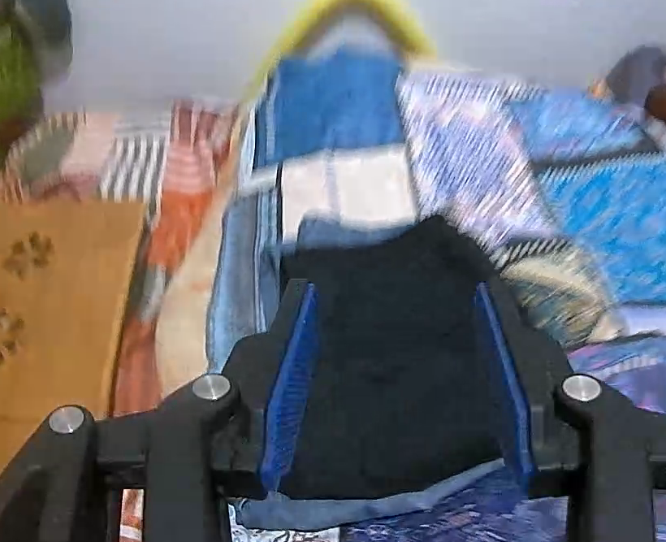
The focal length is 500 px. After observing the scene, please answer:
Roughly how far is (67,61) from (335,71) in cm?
109.5

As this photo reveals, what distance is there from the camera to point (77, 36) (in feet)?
4.076

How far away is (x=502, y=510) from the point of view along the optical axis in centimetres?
30.2

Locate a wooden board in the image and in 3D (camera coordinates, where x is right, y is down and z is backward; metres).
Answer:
(8,318), at (-0.387, 0.077, -0.504)

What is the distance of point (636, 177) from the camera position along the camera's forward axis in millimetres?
567

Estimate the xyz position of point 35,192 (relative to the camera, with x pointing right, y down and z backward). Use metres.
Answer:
(-0.497, -0.101, -0.714)

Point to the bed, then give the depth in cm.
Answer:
(642, 213), 52.8 cm

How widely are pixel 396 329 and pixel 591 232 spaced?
11.15 inches

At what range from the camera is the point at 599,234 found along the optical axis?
0.515 metres

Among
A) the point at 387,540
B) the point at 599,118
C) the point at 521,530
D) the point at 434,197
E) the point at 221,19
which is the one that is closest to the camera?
the point at 521,530

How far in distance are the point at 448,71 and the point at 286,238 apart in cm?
37.3

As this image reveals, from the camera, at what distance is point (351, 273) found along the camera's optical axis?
45.5 centimetres

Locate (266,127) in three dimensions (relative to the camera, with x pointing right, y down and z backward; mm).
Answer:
(-95, -198, -674)

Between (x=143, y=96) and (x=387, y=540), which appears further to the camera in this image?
(x=143, y=96)

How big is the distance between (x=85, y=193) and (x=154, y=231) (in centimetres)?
12.9

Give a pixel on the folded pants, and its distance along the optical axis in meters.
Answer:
(389,360), 0.401 meters

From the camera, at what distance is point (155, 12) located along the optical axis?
122.5 centimetres

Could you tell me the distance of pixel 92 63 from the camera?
1.313 metres

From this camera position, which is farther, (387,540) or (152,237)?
(152,237)

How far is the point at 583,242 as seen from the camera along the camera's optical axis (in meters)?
0.500
